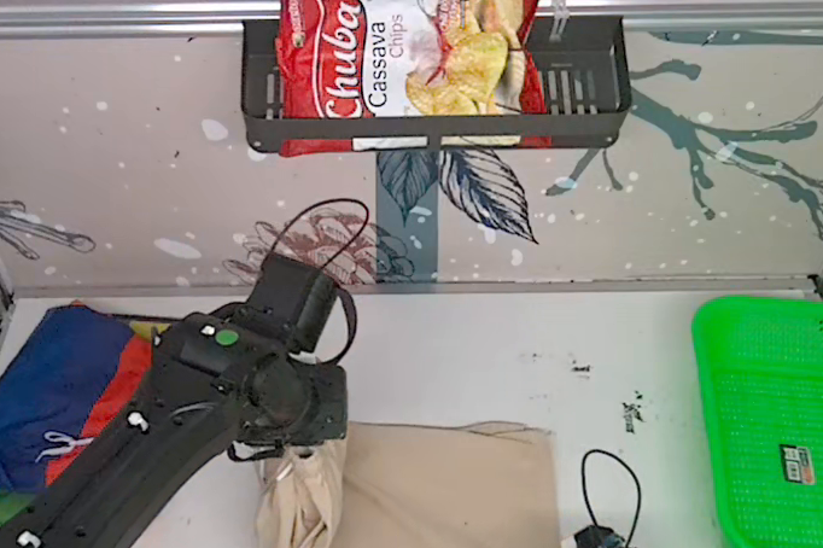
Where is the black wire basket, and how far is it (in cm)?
(589, 104), 97.2 cm
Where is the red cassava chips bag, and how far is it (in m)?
(477, 68), 0.909 m
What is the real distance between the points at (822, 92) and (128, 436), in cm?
96.0
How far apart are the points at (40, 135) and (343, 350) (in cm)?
62.0
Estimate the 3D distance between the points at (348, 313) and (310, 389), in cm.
8.0
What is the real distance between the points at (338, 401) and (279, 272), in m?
0.146
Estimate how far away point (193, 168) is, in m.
1.149
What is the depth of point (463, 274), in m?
1.276
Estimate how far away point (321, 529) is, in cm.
82.8
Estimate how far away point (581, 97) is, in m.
0.972
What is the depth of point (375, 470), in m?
1.007
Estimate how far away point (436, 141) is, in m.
0.937
